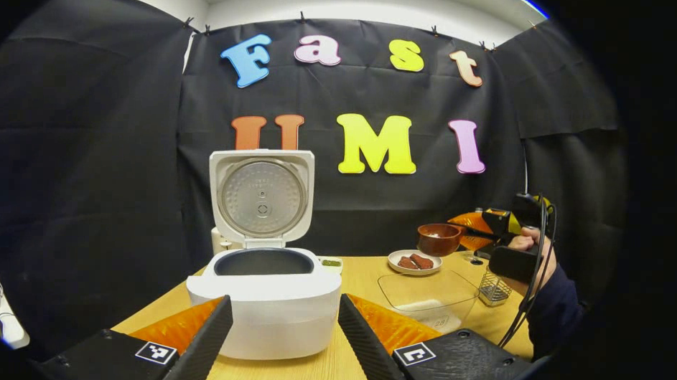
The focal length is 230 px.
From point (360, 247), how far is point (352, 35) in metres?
1.106

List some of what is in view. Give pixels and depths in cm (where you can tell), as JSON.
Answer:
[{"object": "glass rice dish", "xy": [426, 294]}, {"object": "wooden spoon", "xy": [438, 239]}, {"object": "rice cooker", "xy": [264, 296], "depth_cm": 23.4}]

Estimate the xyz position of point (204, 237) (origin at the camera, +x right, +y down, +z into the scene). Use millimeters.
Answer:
(-559, 230, 830)

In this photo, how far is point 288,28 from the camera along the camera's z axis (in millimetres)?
841

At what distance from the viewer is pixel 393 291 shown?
0.539m

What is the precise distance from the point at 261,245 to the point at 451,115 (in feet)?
3.178

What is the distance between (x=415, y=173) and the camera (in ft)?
3.013

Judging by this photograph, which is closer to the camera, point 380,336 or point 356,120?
point 380,336

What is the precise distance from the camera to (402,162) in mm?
916

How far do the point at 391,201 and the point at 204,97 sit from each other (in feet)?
3.130

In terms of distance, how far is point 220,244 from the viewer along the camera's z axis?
0.542 meters

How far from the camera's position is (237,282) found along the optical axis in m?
0.253

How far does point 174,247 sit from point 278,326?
0.783 metres

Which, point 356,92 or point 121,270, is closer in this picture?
point 121,270

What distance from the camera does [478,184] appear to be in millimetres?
927

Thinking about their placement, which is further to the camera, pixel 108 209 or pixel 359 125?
pixel 359 125

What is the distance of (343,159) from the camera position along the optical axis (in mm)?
903

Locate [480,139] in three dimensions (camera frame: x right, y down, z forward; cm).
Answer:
(67.6, -26.8, 89.7)
